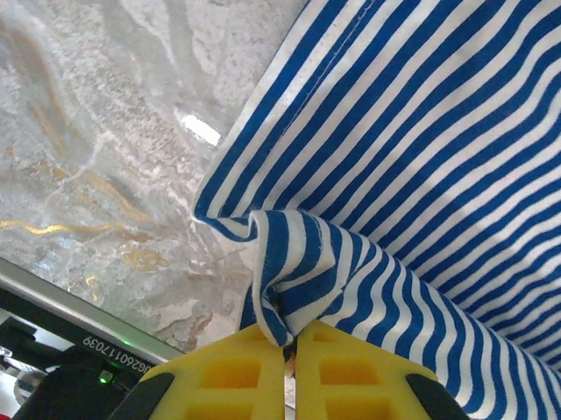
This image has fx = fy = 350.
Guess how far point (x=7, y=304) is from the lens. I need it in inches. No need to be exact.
About 8 inches.
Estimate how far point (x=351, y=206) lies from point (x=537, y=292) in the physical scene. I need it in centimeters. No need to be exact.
About 10 centimeters.
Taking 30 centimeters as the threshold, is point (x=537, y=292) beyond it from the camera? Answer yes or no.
No.
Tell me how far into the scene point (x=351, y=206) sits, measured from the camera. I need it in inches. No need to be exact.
About 6 inches.
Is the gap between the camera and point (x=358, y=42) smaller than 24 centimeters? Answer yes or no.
Yes.
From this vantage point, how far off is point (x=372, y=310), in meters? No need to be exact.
About 0.13 meters.
